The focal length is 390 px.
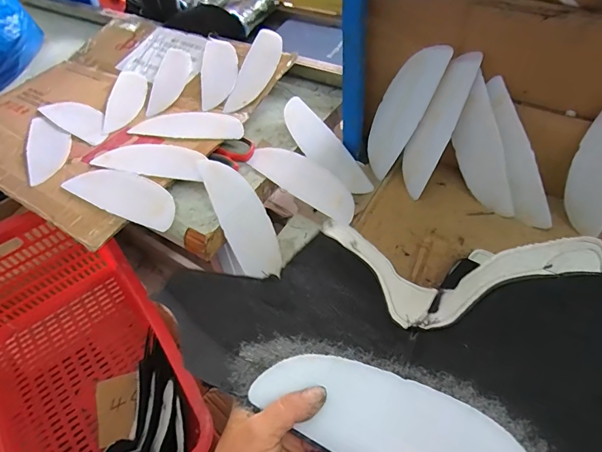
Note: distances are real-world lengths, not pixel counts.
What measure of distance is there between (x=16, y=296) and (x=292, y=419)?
0.828 meters

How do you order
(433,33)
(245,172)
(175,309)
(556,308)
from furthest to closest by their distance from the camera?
1. (245,172)
2. (433,33)
3. (175,309)
4. (556,308)

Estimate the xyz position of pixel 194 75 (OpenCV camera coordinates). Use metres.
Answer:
(-0.208, -0.295, 0.768)

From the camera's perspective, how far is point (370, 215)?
1.934 ft

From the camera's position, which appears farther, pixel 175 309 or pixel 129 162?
pixel 129 162

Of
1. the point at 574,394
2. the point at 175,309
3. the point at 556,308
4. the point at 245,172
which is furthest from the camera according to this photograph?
the point at 245,172

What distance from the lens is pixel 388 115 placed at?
1.989 ft

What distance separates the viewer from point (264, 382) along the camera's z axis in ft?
1.009

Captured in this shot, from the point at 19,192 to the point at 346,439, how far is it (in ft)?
1.975

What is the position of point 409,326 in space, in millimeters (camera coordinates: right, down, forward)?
(95, 89, 346)

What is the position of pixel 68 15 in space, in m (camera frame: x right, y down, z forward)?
(-0.696, -0.630, 1.173)

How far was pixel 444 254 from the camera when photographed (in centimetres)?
53.0

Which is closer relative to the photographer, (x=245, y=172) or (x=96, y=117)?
(x=245, y=172)

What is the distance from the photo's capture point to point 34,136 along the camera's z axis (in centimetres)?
69.5

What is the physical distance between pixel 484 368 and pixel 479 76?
0.399 meters

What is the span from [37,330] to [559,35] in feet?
3.516

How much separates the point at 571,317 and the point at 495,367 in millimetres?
62

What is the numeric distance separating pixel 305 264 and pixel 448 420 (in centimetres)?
17.7

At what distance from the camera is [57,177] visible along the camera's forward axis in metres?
0.617

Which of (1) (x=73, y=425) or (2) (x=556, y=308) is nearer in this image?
(2) (x=556, y=308)

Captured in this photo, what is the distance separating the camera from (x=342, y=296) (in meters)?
0.367

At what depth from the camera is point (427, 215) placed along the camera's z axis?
22.93 inches

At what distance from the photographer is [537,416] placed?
0.822ft
